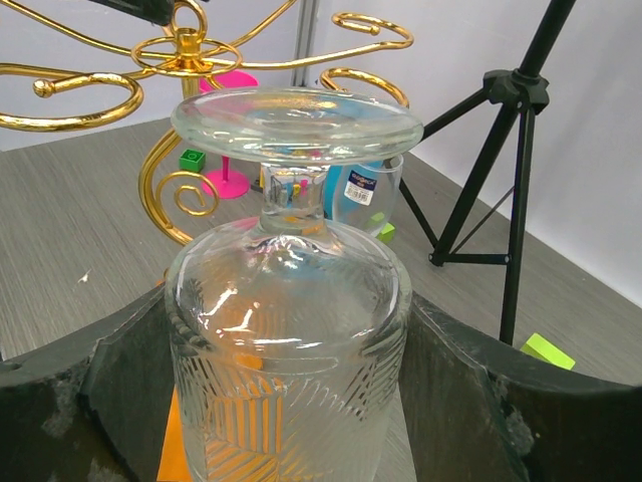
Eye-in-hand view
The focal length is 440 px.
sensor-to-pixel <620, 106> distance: 582 mm
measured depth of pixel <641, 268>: 623 mm
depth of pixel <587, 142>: 623 mm
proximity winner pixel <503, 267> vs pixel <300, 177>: pixel <300, 177>
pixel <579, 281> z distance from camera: 638 mm
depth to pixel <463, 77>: 732 mm
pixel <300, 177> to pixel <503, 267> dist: 602 mm
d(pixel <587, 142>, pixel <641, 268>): 191 mm
